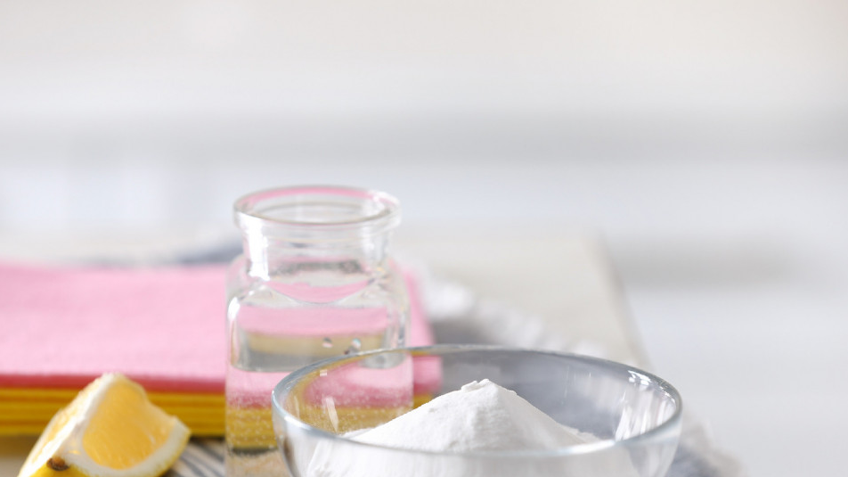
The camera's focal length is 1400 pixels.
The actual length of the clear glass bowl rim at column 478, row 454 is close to 11.6 cm.
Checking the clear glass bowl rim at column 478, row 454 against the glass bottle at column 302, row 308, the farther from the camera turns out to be the glass bottle.
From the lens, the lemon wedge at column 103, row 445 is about 46.7 cm away.
